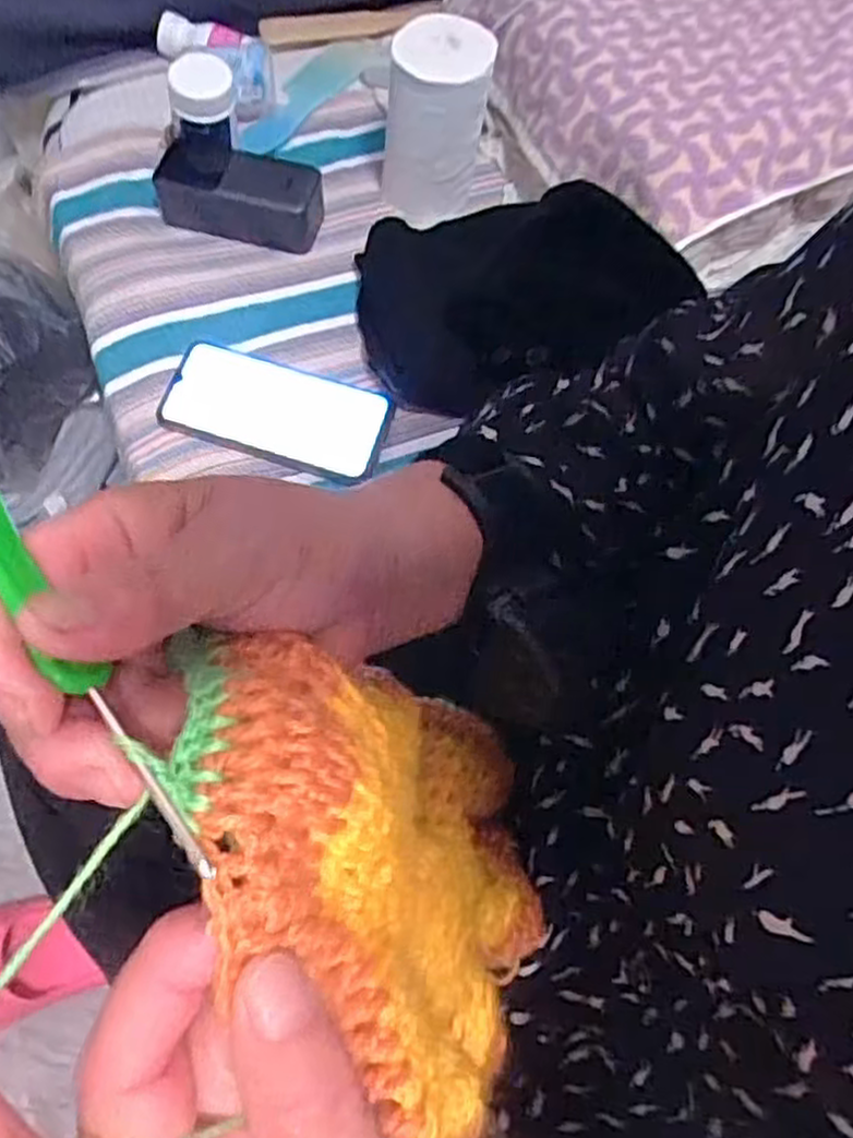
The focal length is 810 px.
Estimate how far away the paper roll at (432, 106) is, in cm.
66.8
